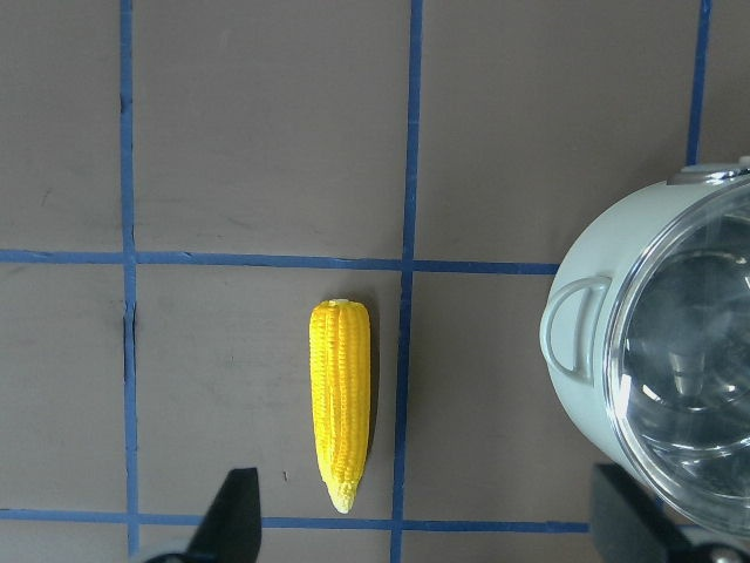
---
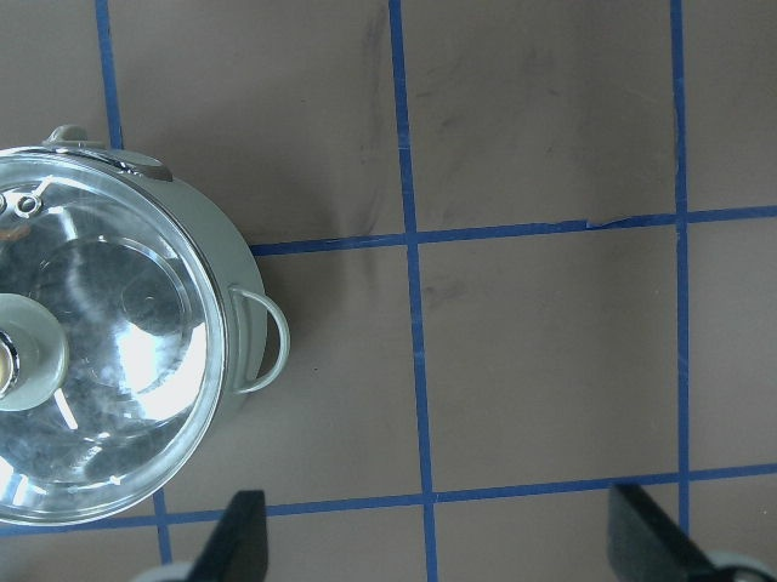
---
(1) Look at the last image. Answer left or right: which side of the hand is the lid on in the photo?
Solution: left
